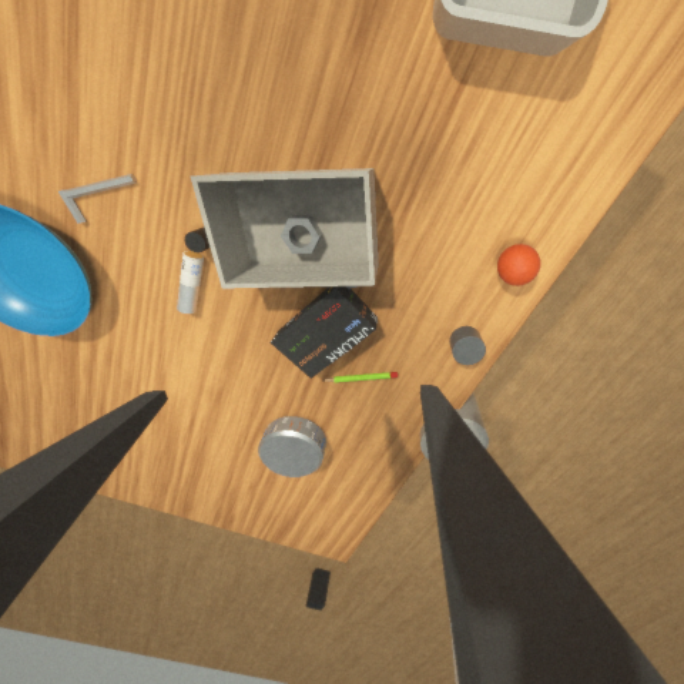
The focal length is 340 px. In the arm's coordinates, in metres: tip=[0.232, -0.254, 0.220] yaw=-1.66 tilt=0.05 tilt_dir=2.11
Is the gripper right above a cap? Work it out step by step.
Cap: pixel (197, 240)
Where the gripper would land: (362, 237)
Gap right in the image ≈ -0.152 m
Gap up in the image ≈ 0.004 m
Image right, in the arm's axes = (cos(yaw), sin(yaw)) = (cos(-1.66), sin(-1.66)) = (-0.089, -0.996)
Image up, in the arm's axes = (-sin(yaw), cos(yaw)) = (0.996, -0.089)
Move = gap right · image right + gap up · image up = -0.152 · (-0.089, -0.996) + 0.004 · (0.996, -0.089) = (0.018, 0.151) m
Goal = tip + move = (0.232, -0.254) + (0.018, 0.151) = (0.250, -0.103) m
Length of the move = √(0.018² + 0.151²) = 0.152 m
Lined up (within 0.02 m)? 0.152 ≥ 0.02, so no
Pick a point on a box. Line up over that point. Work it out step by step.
Box: pixel (325, 329)
Where the gripper would land: (362, 237)
Gap right in the image ≈ -0.040 m
Gap up in the image ≈ -0.088 m
Image right, in the arm's axes = (cos(yaw), sin(yaw)) = (cos(-1.66), sin(-1.66)) = (-0.089, -0.996)
Image up, in the arm's axes = (-sin(yaw), cos(yaw)) = (0.996, -0.089)
Move = gap right · image right + gap up · image up = -0.040 · (-0.089, -0.996) + (-0.088) · (0.996, -0.089) = (-0.084, 0.048) m
Goal = tip + move = (0.232, -0.254) + (-0.084, 0.048) = (0.148, -0.206) m
Length of the move = √((-0.084)² + 0.048²) = 0.097 m
Lined up before moving (within 0.02 m)? 0.097 ≥ 0.02, so no
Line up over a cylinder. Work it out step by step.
Cylinder: pixel (466, 345)
Where the gripper would land: (362, 237)
Gap right in the image ≈ 0.109 m
Gap up in the image ≈ -0.110 m
Image right, in the arm's axes = (cos(yaw), sin(yaw)) = (cos(-1.66), sin(-1.66)) = (-0.089, -0.996)
Image up, in the arm's axes = (-sin(yaw), cos(yaw)) = (0.996, -0.089)
Move = gap right · image right + gap up · image up = 0.109 · (-0.089, -0.996) + (-0.110) · (0.996, -0.089) = (-0.119, -0.099) m
Goal = tip + move = (0.232, -0.254) + (-0.119, -0.099) = (0.113, -0.353) m
Length of the move = √((-0.119)² + (-0.099)²) = 0.155 m
Lined up before moving (within 0.02 m)? 0.155 ≥ 0.02, so no
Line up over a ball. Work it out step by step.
Ball: pixel (519, 264)
Where the gripper would land: (362, 237)
Gap right in the image ≈ 0.147 m
Gap up in the image ≈ -0.018 m
Image right, in the arm's axes = (cos(yaw), sin(yaw)) = (cos(-1.66), sin(-1.66)) = (-0.089, -0.996)
Image up, in the arm's axes = (-sin(yaw), cos(yaw)) = (0.996, -0.089)
Move = gap right · image right + gap up · image up = 0.147 · (-0.089, -0.996) + (-0.018) · (0.996, -0.089) = (-0.031, -0.145) m
Goal = tip + move = (0.232, -0.254) + (-0.031, -0.145) = (0.201, -0.399) m
Length of the move = √((-0.031)² + (-0.145)²) = 0.148 m
Lined up before moving (within 0.02 m)? 0.148 ≥ 0.02, so no
